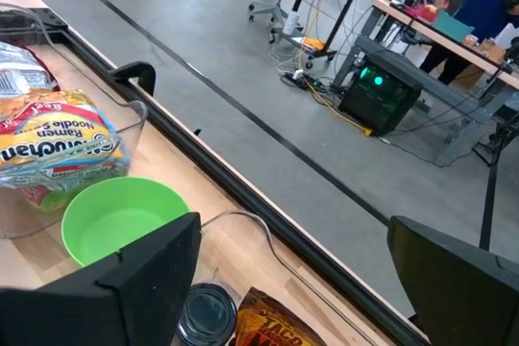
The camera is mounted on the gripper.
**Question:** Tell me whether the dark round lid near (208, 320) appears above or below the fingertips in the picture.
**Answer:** Below

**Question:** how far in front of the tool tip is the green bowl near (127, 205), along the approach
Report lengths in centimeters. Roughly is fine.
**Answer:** 22 cm

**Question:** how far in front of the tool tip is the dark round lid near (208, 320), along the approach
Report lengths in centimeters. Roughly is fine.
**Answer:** 6 cm

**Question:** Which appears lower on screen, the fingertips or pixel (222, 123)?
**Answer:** The fingertips

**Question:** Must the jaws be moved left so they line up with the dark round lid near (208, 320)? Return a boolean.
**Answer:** True

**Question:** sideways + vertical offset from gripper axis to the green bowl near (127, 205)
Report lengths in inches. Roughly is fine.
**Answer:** Left: 7 in and down: 4 in

